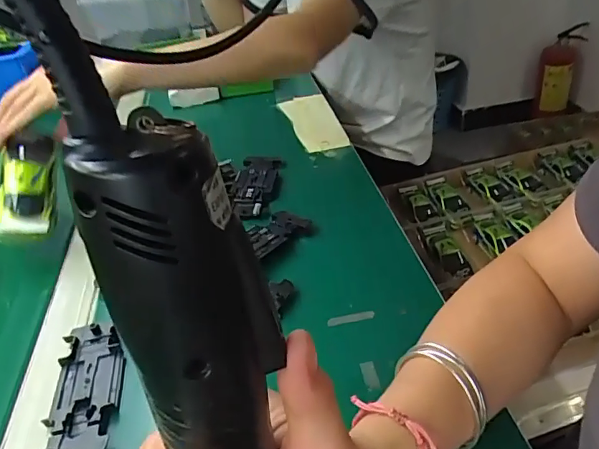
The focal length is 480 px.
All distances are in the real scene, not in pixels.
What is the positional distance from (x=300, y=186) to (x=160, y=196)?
0.452m

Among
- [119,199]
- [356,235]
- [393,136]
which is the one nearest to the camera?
[119,199]

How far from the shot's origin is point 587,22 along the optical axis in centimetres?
157.7

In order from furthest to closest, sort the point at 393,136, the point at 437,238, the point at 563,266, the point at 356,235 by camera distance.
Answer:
the point at 393,136 > the point at 437,238 > the point at 356,235 > the point at 563,266

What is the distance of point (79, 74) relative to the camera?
0.120 m

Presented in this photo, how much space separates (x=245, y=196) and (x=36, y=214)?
0.692 feet

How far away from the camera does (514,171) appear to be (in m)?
0.902

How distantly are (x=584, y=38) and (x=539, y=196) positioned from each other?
103.2cm

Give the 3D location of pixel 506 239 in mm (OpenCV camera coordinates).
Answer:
(337, 24, 758)

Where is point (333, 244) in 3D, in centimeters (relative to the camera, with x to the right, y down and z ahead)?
(3.4, 2.0, 47.2)

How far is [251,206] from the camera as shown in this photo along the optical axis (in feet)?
1.743

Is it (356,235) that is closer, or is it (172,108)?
(356,235)

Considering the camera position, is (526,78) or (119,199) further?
(526,78)

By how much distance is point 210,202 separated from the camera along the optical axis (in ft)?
0.413

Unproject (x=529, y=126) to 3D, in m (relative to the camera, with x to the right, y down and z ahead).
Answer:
(0.781, -0.334, 1.576)

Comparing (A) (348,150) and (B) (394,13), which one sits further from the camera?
(B) (394,13)

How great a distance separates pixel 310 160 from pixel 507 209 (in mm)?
409

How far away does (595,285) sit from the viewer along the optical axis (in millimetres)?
307

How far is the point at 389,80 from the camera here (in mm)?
852

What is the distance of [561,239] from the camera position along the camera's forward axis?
1.018ft

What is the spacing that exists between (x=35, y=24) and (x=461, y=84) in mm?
1872

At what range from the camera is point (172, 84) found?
0.521 m

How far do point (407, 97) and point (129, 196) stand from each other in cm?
85.1
